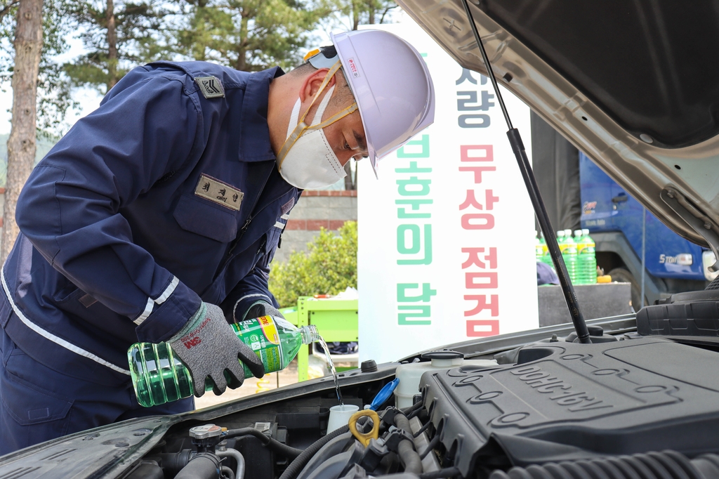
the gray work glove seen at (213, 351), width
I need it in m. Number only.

0.12

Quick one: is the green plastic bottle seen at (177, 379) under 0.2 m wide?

Yep

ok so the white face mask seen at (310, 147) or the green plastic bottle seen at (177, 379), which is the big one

green plastic bottle

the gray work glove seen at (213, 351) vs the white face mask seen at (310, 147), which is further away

white face mask

